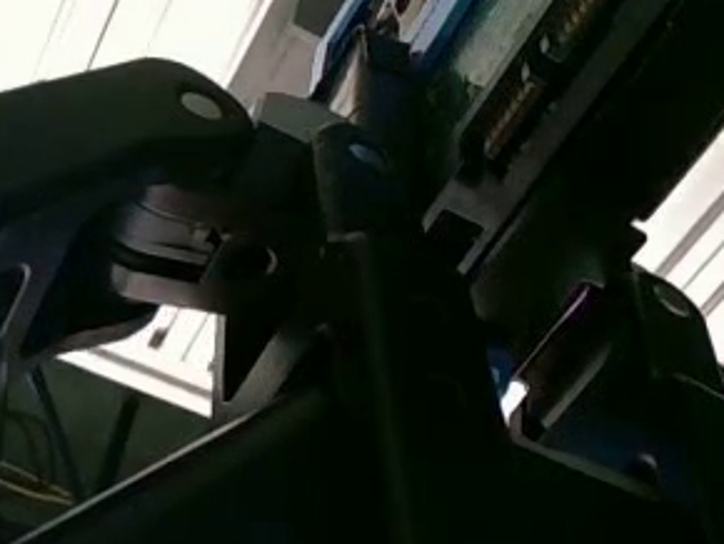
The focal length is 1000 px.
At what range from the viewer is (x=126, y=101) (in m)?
0.104

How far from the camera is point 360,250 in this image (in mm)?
97

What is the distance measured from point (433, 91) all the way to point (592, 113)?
4.0 centimetres

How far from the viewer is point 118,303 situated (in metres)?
0.107

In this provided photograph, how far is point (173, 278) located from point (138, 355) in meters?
0.539

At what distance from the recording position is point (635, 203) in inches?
4.86

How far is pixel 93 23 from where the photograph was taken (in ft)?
1.641

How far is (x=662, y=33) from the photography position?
111 millimetres

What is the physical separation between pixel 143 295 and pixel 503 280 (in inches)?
1.84

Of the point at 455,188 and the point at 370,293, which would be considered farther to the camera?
the point at 455,188

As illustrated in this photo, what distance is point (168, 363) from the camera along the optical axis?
636 mm

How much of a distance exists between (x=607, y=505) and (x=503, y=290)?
4.6cm

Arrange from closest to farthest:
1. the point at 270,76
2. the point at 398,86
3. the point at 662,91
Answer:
1. the point at 662,91
2. the point at 398,86
3. the point at 270,76

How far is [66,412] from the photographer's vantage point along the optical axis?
1.784 meters

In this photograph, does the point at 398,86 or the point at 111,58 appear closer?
the point at 398,86

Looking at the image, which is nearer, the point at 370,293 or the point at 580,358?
the point at 370,293

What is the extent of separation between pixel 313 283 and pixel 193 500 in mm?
33

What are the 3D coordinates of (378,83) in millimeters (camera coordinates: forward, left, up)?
(152, -3, 29)

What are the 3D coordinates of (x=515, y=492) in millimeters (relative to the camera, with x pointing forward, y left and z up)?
(79, -12, -17)

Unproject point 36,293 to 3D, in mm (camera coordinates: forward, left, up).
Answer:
(97, 31, -2)

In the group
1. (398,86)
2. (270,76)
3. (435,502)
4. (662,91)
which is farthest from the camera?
(270,76)

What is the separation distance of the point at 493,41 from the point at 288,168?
1.54 inches

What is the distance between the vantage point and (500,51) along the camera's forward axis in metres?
0.133
